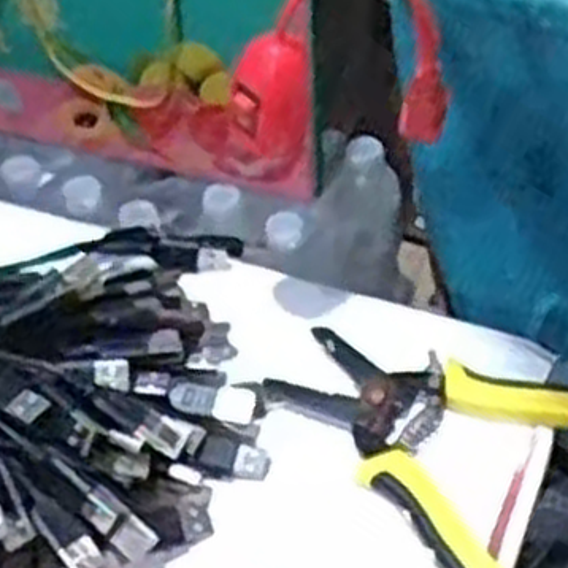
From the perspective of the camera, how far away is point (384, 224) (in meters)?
1.051

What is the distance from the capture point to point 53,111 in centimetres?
99.8

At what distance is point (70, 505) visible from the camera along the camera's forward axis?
1.492ft

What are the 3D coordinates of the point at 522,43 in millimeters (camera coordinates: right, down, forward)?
(139, -140, 700)

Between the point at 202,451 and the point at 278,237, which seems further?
the point at 278,237

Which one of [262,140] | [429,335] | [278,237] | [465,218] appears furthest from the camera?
[278,237]

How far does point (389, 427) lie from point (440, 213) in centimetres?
36.0

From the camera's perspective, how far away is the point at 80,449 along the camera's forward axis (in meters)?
0.459

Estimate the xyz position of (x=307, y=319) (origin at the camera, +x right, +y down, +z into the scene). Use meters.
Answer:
(0.010, 0.016, 0.542)

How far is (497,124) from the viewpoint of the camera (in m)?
0.761

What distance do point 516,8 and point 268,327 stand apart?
0.861 feet

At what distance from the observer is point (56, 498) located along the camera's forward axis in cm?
45.8

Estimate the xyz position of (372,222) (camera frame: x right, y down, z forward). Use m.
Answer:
(0.075, -0.052, 1.045)

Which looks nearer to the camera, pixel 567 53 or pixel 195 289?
pixel 195 289

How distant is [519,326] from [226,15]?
0.309 metres

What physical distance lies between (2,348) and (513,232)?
1.451 feet

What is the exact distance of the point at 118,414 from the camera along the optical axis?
469 millimetres

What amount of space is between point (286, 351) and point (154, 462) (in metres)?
0.086

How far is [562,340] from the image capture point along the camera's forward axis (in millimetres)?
887

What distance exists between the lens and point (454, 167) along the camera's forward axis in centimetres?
80.1

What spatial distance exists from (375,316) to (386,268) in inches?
21.69

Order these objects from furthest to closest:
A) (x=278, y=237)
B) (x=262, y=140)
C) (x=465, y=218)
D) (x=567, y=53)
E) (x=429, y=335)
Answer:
1. (x=278, y=237)
2. (x=465, y=218)
3. (x=567, y=53)
4. (x=429, y=335)
5. (x=262, y=140)
